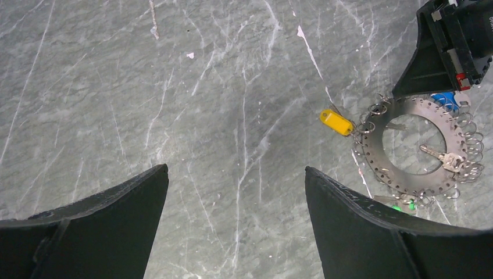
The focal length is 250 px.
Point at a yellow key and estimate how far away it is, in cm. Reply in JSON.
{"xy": [331, 118], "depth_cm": 35.5}
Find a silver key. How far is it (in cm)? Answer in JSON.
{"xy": [452, 161], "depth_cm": 33.5}
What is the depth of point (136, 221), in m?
0.107
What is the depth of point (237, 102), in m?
0.373
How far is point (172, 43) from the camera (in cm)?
40.5
